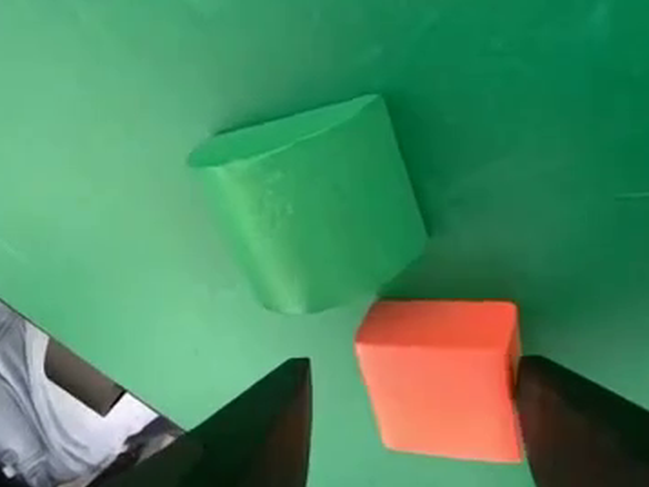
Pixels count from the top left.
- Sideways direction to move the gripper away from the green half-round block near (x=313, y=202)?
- Right.
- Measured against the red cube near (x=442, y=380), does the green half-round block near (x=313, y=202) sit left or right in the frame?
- Left.
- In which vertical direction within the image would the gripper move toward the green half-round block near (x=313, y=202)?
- Up.
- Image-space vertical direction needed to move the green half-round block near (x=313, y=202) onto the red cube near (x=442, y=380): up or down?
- Down.
